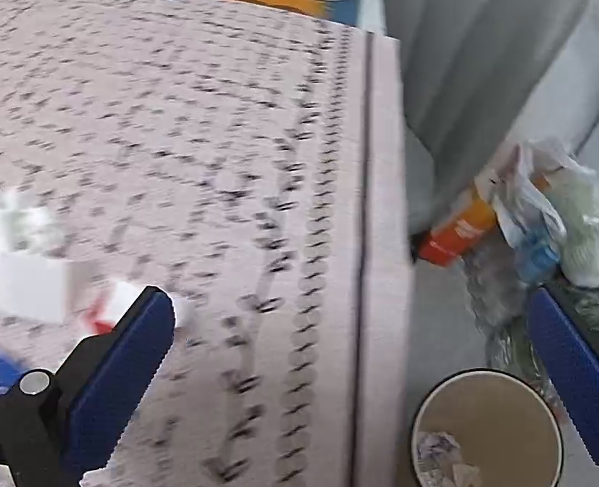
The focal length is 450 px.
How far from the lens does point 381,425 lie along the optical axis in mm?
215

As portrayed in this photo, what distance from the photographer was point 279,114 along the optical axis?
358 mm

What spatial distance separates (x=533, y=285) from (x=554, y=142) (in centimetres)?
38.0

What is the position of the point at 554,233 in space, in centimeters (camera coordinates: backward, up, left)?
(-89.2, 0.4, -57.2)

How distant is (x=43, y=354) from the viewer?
198mm

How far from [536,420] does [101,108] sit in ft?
2.251

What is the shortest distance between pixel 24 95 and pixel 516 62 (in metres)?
0.661

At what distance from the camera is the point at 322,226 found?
289mm

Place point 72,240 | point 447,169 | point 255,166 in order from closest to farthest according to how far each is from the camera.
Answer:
point 72,240 < point 255,166 < point 447,169

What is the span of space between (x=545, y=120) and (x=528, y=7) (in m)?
0.561

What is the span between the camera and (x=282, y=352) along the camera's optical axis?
22.9 centimetres

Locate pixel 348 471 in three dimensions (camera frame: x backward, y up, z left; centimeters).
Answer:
(-19.5, -11.1, -2.0)

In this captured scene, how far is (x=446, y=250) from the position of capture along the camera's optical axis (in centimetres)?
120.4

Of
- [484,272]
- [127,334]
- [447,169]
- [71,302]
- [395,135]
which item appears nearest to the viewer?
[127,334]

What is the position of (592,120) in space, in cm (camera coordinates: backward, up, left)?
(-102.8, 32.0, -82.6)

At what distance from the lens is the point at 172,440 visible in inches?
7.43

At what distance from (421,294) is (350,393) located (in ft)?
3.340

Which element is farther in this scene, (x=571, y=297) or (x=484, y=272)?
(x=484, y=272)

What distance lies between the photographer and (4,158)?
26.7cm

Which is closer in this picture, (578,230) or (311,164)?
(311,164)

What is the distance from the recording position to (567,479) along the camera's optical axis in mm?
879

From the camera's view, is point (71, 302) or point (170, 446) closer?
point (170, 446)

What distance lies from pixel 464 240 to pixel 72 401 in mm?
1191
